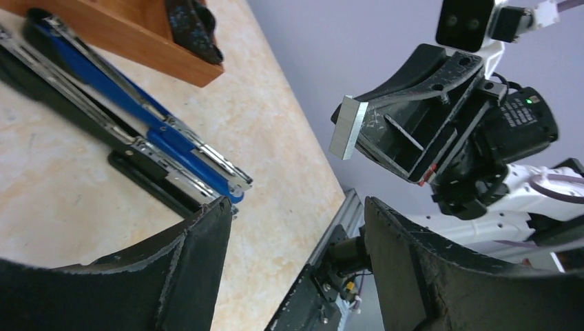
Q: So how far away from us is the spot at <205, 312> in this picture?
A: 107 mm.
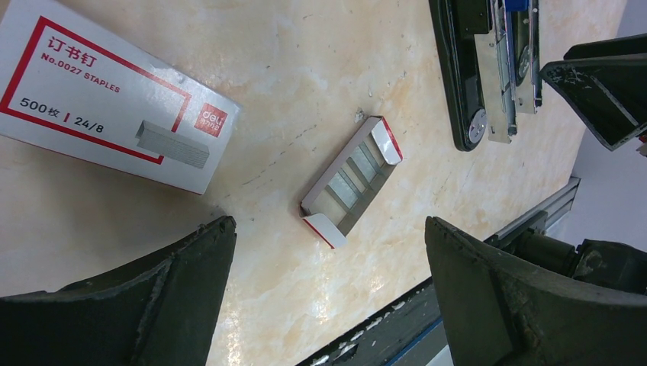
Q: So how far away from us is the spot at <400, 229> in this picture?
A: 258 mm.
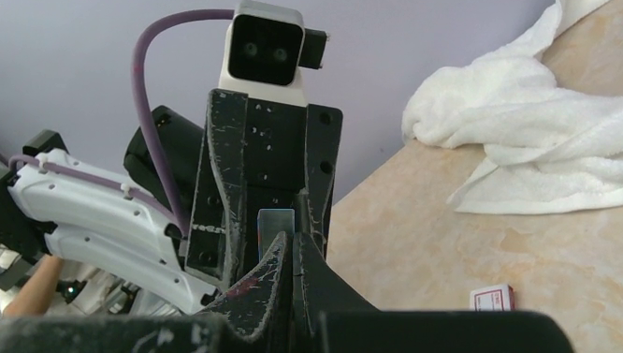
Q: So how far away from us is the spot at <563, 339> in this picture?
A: 34 mm.
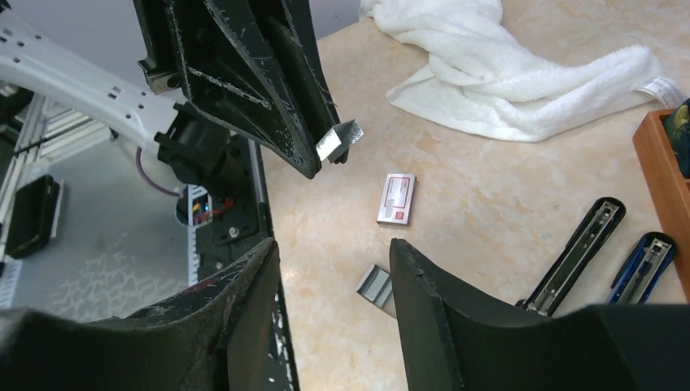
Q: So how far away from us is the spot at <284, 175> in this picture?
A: 535 mm.
